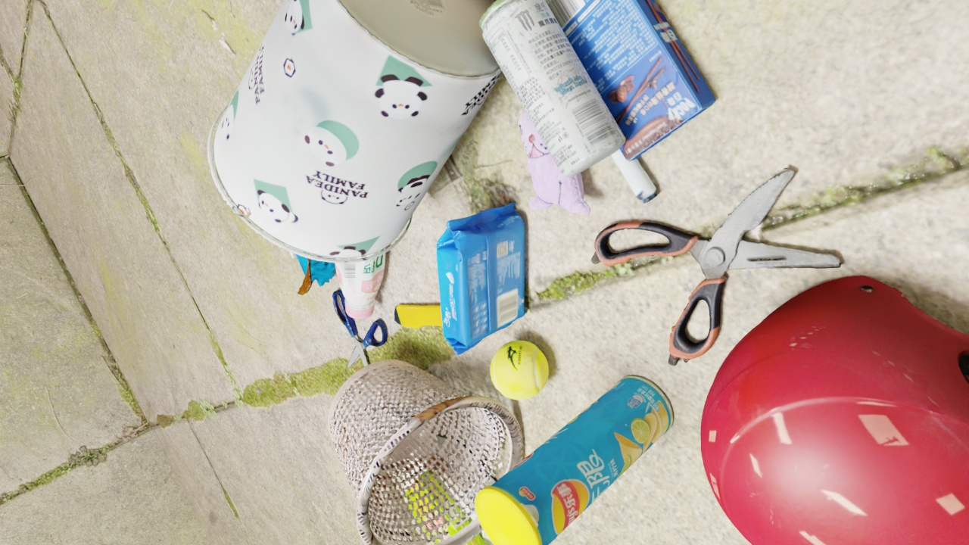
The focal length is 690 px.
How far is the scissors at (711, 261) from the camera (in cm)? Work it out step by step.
Edge pixels: (604, 265), (793, 167)
Physical size across the line of sight ≈ 18.0 cm
Apparent size = √((793 - 604)² + (265 - 167)²) = 213 px
Depth = focal length × physical size / apparent size = 690 × 18.0 / 213 = 58.3 cm
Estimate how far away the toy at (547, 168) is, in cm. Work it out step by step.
Edge pixels: (524, 110), (539, 209)
Physical size across the line of sight ≈ 9.2 cm
Apparent size = √((539 - 524)² + (209 - 110)²) = 100 px
Depth = focal length × physical size / apparent size = 690 × 9.2 / 100 = 63.5 cm
